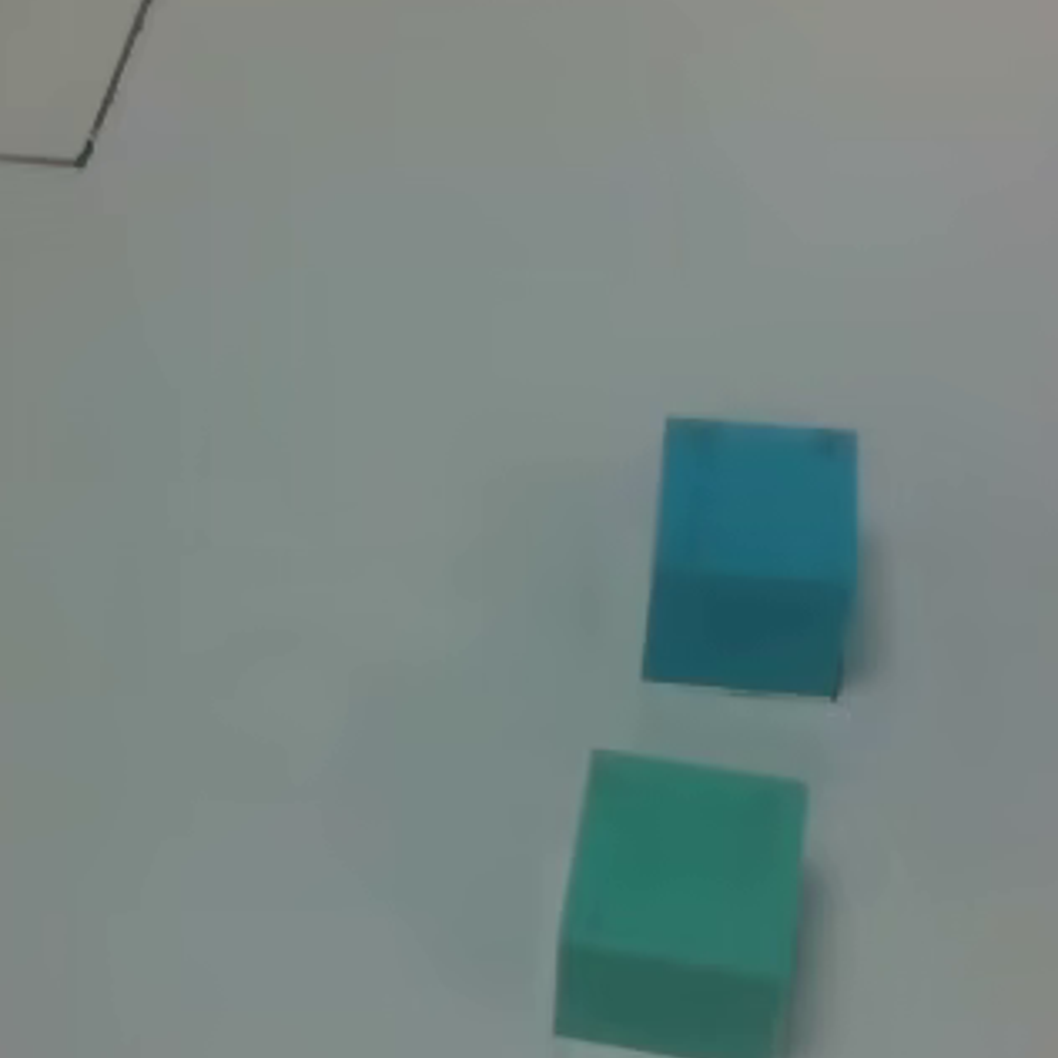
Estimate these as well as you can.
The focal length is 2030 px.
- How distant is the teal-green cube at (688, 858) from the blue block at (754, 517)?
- Around 8.1 cm
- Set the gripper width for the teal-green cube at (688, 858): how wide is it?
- Around 4.0 cm
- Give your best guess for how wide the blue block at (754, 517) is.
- Around 3.8 cm
